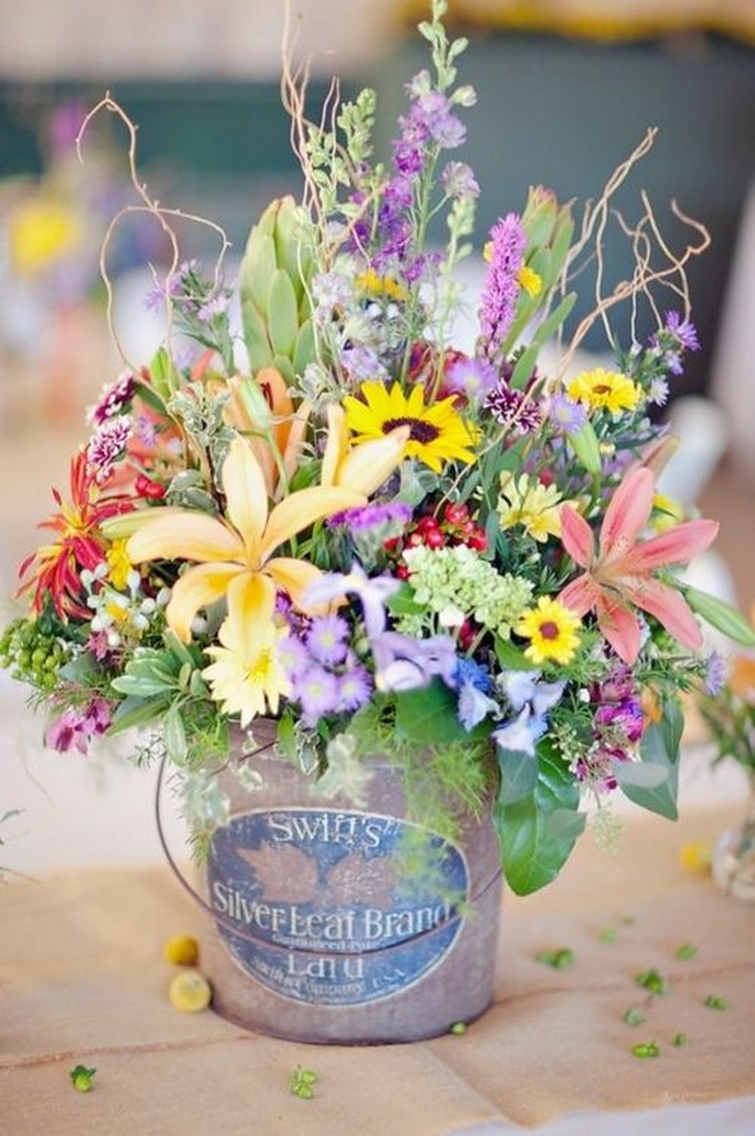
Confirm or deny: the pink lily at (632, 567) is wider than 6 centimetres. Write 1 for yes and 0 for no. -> 1
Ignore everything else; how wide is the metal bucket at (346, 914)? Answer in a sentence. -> It's about 19 centimetres across.
